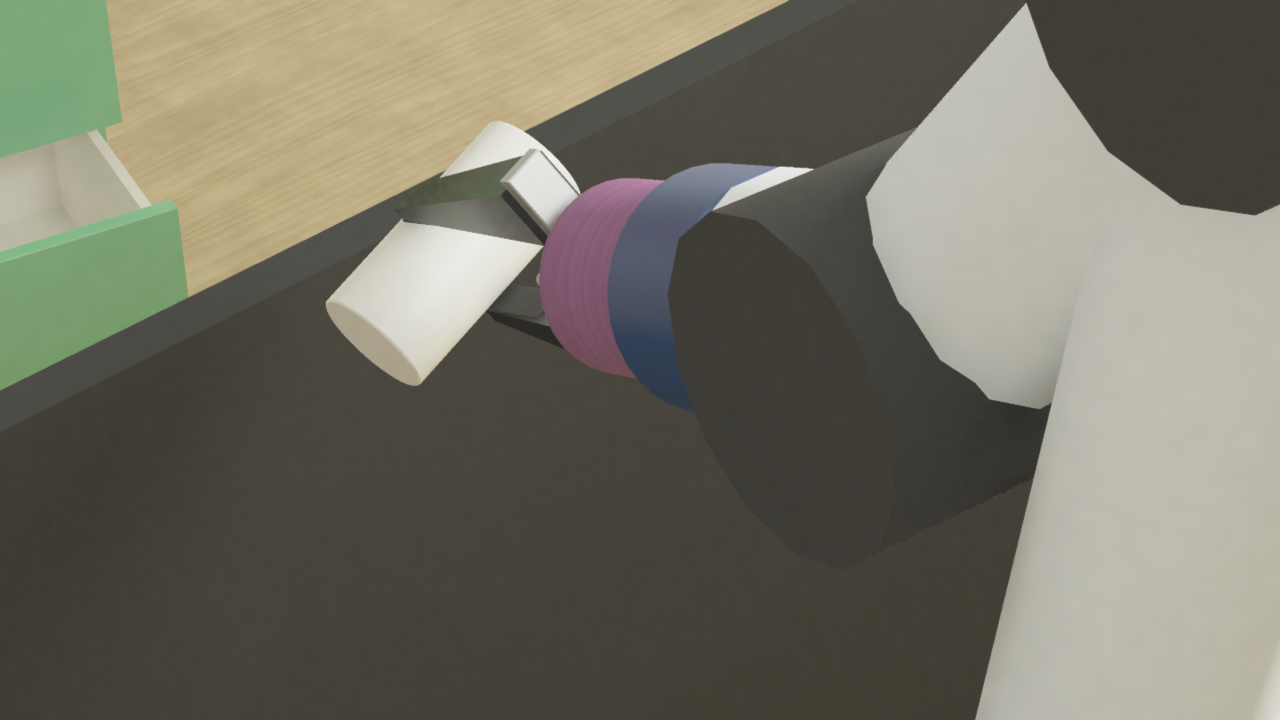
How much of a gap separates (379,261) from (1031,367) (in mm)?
339

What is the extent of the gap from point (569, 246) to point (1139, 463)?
0.264 m

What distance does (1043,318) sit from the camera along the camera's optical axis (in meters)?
0.672

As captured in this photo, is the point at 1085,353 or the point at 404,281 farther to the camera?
the point at 404,281

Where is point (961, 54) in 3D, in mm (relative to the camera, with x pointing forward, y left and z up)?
(1365, -146, 139)

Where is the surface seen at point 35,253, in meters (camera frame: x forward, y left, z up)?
(2.023, 0.407, 0.072)

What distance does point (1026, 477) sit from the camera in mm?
739

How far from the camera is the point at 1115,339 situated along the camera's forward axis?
2.082 feet

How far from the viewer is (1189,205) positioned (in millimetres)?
571

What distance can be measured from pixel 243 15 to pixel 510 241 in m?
1.928

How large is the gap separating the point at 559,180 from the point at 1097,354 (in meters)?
0.279

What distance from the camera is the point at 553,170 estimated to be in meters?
0.888

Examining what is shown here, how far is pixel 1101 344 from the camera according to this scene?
64.0 cm

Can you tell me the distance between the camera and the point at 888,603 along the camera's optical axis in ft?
5.116

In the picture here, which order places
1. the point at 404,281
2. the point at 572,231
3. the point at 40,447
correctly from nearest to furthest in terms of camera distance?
1. the point at 572,231
2. the point at 404,281
3. the point at 40,447

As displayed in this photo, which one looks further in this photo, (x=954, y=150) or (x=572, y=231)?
(x=572, y=231)

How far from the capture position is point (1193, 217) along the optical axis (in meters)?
0.597
